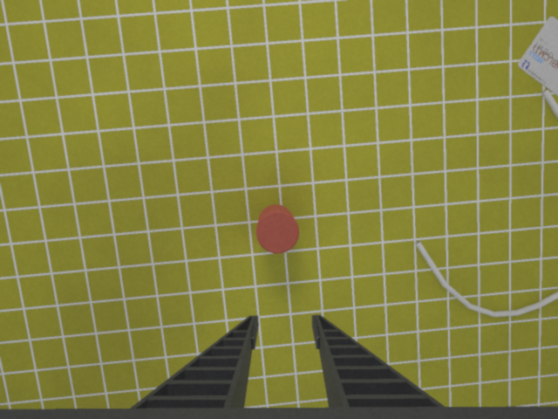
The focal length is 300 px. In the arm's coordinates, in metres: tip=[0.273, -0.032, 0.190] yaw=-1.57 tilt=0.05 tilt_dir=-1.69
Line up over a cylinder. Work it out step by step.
Cylinder: pixel (276, 230)
Going straight down, the gripper lands at: (276, 244)
Offset right in the picture ≈ 0.000 m
Offset up in the picture ≈ 0.024 m
Picture right, in the arm's axes = (cos(yaw), sin(yaw)) = (cos(-1.57), sin(-1.57)) = (0.001, -1.000)
Picture up, in the arm's axes = (-sin(yaw), cos(yaw)) = (1.000, 0.001)
Move = offset right × picture right + offset up × picture up = 0.000 × (0.001, -1.000) + 0.024 × (1.000, 0.001) = (0.024, 0.000) m
Target = tip + move = (0.273, -0.032) + (0.024, 0.000) = (0.297, -0.032) m
Length of the move = √(0.024² + 0.000²) = 0.024 m
Lined up before the move (within 0.02 m)? 0.024 ≥ 0.02, so no
